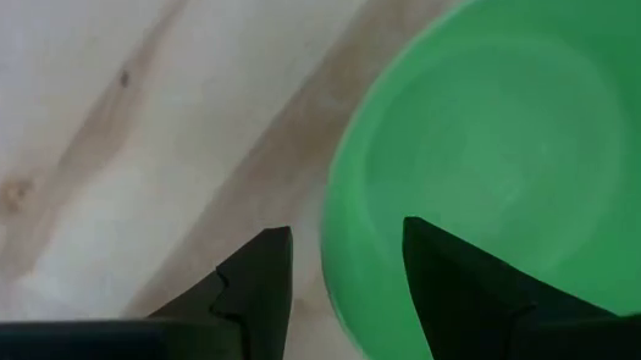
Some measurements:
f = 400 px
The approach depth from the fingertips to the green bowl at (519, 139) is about 4 cm.
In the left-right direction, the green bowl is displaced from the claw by 6 cm right.
